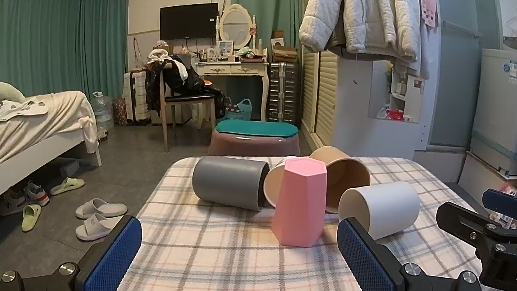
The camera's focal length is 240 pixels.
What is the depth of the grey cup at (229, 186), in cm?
34.3
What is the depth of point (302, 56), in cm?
239.9
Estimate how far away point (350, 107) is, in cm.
121.5
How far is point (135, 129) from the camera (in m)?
2.622
